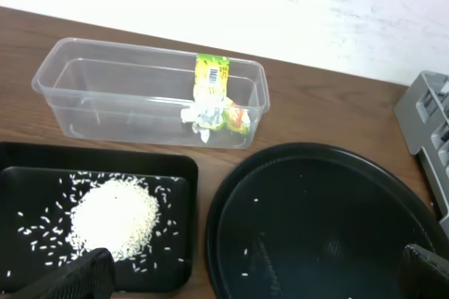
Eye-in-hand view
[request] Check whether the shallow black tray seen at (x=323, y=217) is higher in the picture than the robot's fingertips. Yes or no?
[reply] Yes.
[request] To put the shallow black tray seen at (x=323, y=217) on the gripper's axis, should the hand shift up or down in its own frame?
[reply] Down.
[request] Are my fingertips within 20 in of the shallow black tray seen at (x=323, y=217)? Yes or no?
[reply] Yes.
